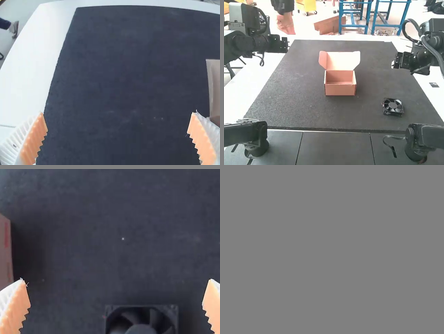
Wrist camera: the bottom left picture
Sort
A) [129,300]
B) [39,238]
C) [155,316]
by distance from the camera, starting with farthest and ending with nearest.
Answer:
[39,238] → [129,300] → [155,316]

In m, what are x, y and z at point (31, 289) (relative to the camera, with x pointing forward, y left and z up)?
(0.351, 0.122, -0.059)

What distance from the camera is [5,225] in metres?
0.361

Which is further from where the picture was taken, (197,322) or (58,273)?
(58,273)

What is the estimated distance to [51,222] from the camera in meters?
0.374

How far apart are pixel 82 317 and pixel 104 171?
238mm

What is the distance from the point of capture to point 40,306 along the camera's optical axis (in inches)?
13.48

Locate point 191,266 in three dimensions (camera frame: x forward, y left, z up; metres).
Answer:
(0.322, -0.115, -0.022)

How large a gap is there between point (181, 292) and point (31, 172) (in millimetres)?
336

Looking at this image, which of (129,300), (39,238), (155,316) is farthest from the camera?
(39,238)

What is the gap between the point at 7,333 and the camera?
0.097 metres

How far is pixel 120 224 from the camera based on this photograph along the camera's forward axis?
35.5 centimetres

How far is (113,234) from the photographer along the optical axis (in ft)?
1.155

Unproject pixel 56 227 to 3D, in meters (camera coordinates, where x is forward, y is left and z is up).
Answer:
(0.370, 0.084, 0.039)

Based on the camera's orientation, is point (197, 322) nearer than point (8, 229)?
Yes

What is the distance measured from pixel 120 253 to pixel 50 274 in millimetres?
110

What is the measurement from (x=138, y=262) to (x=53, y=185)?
197mm

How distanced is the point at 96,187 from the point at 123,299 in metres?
0.183

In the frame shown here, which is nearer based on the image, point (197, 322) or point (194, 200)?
point (197, 322)

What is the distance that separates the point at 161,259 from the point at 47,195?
8.53 inches

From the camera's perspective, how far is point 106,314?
291 mm

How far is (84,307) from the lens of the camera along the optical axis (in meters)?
0.332

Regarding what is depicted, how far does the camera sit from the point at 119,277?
33.5 centimetres
